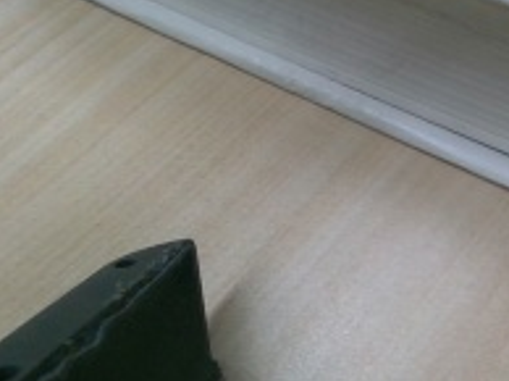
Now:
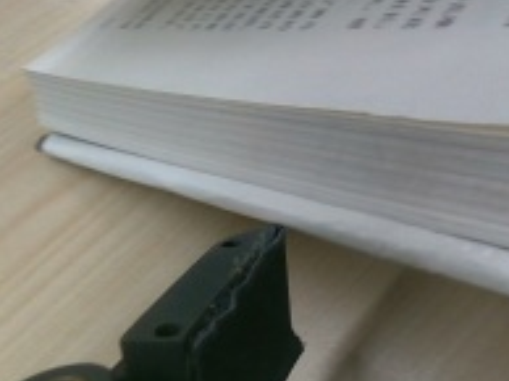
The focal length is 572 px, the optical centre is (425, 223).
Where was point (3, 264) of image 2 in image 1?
out of view
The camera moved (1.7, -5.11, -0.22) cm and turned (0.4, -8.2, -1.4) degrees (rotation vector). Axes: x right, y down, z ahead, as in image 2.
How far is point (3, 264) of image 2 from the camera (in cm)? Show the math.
In image 1: out of view, so can't triangulate
Estimated depth ≈ 14.2 cm
